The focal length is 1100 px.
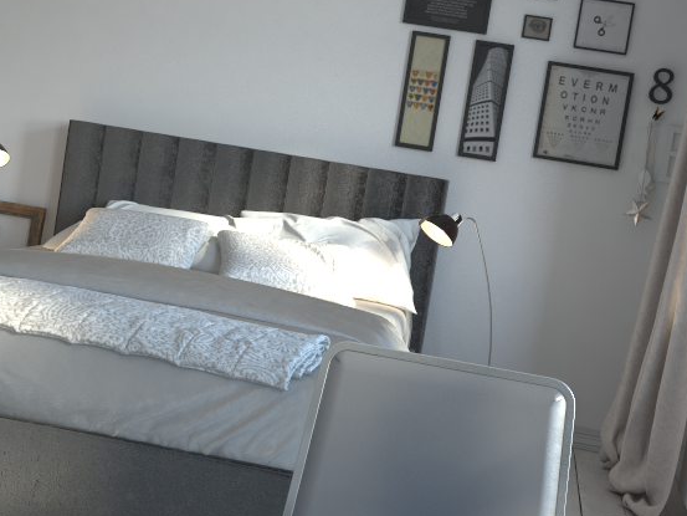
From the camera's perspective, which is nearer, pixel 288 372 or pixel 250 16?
pixel 288 372

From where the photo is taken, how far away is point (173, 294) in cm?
350

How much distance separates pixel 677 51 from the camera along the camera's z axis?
4546mm

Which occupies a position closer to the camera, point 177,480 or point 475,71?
point 177,480

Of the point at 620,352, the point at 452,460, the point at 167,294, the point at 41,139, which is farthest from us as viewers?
the point at 41,139

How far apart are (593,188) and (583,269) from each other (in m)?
0.35

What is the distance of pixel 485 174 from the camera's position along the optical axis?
4.72 m

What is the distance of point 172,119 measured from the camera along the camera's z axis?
195 inches

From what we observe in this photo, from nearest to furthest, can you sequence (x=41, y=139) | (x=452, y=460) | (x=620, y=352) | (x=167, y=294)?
(x=452, y=460) < (x=167, y=294) < (x=620, y=352) < (x=41, y=139)

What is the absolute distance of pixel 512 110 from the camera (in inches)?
184

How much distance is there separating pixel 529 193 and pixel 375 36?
95cm

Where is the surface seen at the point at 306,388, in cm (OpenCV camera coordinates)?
(-9, 32, 272)

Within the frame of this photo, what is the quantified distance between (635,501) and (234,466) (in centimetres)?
182

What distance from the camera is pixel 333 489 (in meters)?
1.79

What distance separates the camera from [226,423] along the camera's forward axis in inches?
107

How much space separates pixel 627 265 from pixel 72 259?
2311mm

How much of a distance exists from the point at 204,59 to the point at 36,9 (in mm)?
815

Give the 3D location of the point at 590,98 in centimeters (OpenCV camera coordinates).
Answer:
(105, -68, 462)

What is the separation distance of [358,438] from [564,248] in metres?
3.05

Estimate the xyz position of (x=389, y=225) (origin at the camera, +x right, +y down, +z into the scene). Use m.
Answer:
(0.19, -0.13, 4.53)

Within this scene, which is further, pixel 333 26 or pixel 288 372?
pixel 333 26

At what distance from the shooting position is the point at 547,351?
4734 mm

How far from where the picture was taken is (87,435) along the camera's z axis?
2771 mm
